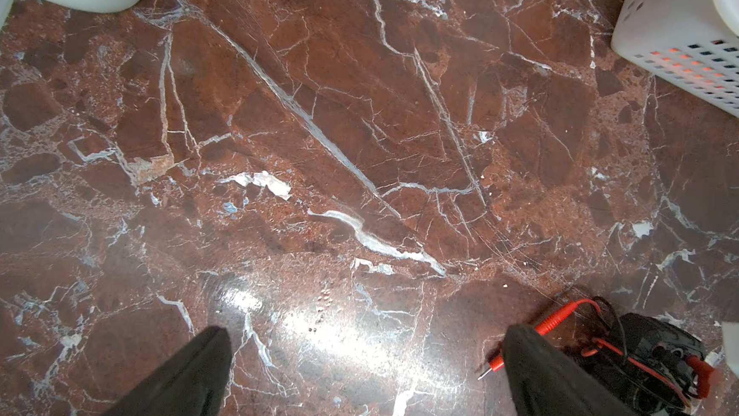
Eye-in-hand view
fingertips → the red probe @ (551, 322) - 23.0cm
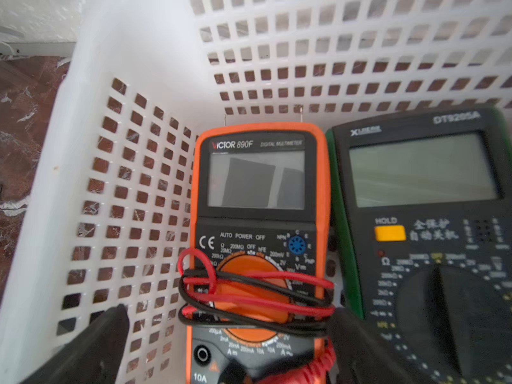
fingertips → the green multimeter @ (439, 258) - 10.7cm
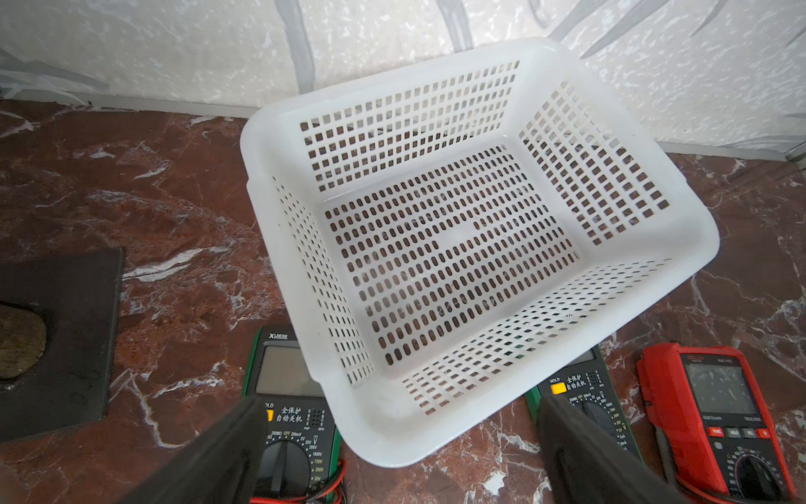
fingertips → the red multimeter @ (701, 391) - 32.4cm
